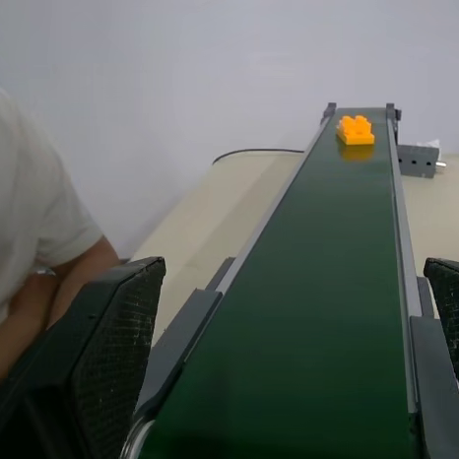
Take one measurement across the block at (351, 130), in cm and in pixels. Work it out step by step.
True size ≈ 4.0 cm
Endpoints: (337, 131), (371, 129)
Apparent size = √((371 - 337)² + (131 - 129)²) = 34 px
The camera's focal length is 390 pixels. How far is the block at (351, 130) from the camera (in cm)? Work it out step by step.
Distance = focal length · true size / apparent size = 390 · 4.0 / 34 = 45.9 cm
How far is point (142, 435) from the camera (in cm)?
11.4
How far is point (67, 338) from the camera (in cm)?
6.3
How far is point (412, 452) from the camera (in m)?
0.10
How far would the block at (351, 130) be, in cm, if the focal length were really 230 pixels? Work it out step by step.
Distance = focal length · true size / apparent size = 230 · 4.0 / 34 = 27.1 cm
